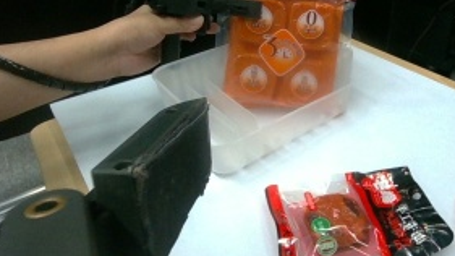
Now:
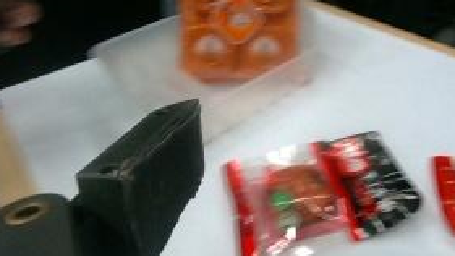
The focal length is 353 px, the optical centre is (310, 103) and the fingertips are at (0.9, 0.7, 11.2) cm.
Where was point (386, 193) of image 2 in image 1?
[416, 226]
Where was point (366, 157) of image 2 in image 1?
[398, 191]
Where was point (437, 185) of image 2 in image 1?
out of view
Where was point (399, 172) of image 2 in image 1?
[428, 207]
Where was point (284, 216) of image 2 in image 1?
[322, 240]
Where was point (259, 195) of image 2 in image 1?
[300, 219]
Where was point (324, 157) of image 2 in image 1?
[359, 188]
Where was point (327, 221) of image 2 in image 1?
[362, 248]
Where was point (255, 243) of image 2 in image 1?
out of view
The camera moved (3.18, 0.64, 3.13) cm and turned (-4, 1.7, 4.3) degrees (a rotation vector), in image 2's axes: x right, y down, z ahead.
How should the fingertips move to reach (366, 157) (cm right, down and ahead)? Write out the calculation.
In image 1: (398, 191)
Lens distortion: small
With the camera's turn undone = (398, 191) rotated by (4, -1.7, -4.3) degrees = (391, 158)
Shift in x = 391 - 366 = 25 px
Pixels from centre = 391 - 310 = 81 px
Depth = (focal length * move right - pixels from centre * move ahead) / shift = (353 * 3.18 - 81 * 3.13) / 25 = (1122.54 - 253.53) / 25 = 869.01 / 25 = 34.8 cm
Right of the camera = (x - centre x) * depth / focal length = (366 - 310) * 34.8 / 353 = 5.5 cm
Down from the camera = (y - centre y) * depth / focal length = (157 - 103) * 34.8 / 353 = 5.3 cm
From the fingertips = (right, down, depth) - fingertips = (5.5, 5.3, 34.8) - (0.9, 0.7, 11.2) = (4.6, 4.6, 23.6) cm
Would the fingertips close on that exact spot? no
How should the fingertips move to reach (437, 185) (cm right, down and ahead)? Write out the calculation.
In image 1: out of view, so can't triangulate
Estimated depth: about 31.5 cm
Right of the camera = (x - centre x) * depth / focal length = (437 - 310) * 31.5 / 353 = 11.3 cm
Down from the camera = (y - centre y) * depth / focal length = (185 - 103) * 31.5 / 353 = 7.3 cm
From the fingertips = (right, down, depth) - fingertips = (11.3, 7.3, 31.5) - (0.9, 0.7, 11.2) = (10.4, 6.6, 20.3) cm
Would the fingertips close on that exact spot? no
